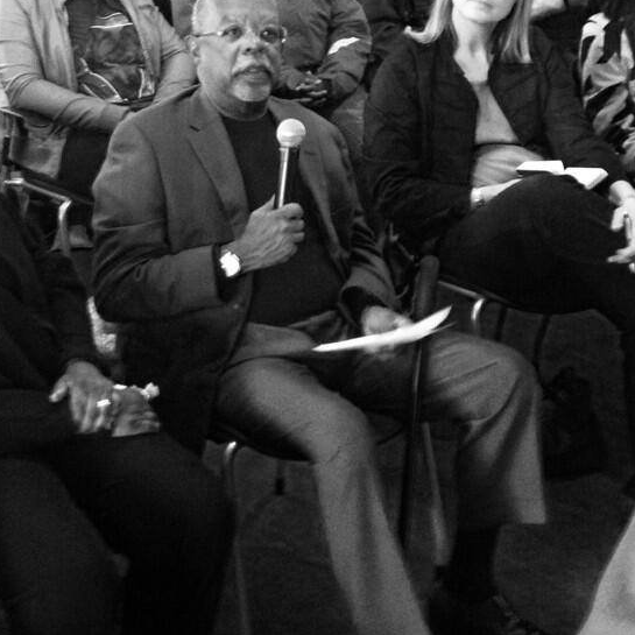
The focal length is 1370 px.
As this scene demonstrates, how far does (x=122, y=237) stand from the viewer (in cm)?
265

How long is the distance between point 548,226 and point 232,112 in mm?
747

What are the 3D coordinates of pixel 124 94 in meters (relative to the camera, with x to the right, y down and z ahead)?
(-0.56, -0.64, 3.89)

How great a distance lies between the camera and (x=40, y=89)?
3.70 meters

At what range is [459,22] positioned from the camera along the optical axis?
10.8 feet

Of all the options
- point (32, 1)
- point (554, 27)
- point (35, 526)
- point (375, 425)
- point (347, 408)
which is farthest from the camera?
point (554, 27)

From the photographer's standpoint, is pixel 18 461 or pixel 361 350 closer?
pixel 18 461

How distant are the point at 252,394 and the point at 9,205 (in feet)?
1.83

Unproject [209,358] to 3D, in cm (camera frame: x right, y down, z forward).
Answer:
(-20, 8, 256)

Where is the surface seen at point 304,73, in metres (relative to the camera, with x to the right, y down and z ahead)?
(-0.04, -0.78, 4.34)

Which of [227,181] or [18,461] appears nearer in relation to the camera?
[18,461]

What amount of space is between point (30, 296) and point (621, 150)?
1.76 metres

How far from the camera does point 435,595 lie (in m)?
2.71

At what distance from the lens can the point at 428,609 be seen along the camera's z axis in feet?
8.98

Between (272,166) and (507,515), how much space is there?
833mm

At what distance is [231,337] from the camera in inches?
101

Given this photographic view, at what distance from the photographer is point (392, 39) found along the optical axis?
15.4 feet

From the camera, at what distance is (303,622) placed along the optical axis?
2.73 metres

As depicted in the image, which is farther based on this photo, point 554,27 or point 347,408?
point 554,27

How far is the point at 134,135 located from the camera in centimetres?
268

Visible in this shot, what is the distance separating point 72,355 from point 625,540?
1.72 metres

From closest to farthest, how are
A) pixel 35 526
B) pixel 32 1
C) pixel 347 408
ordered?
1. pixel 35 526
2. pixel 347 408
3. pixel 32 1

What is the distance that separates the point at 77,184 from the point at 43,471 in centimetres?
161
